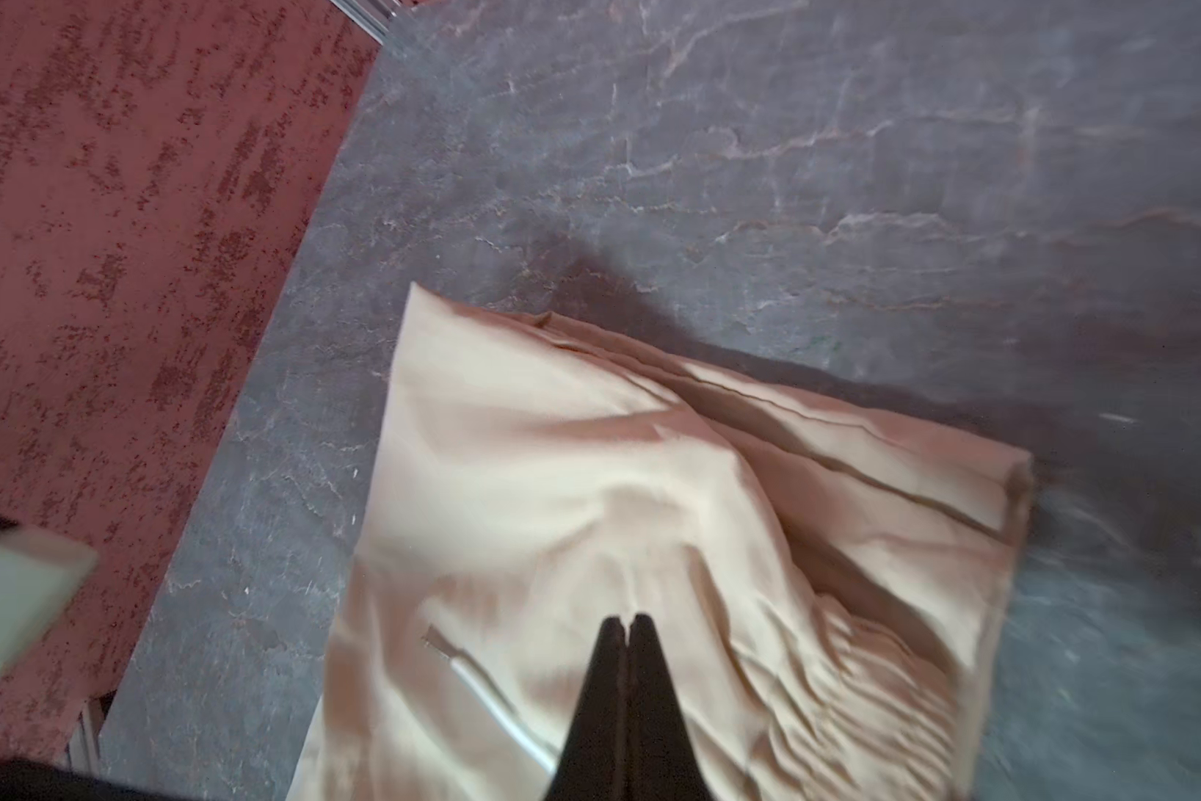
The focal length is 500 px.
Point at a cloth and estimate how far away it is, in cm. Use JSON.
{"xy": [610, 485], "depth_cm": 17.9}
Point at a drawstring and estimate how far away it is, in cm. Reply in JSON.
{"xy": [495, 708], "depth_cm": 18.4}
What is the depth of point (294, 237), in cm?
54.2
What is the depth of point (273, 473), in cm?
40.0
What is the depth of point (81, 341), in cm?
43.4
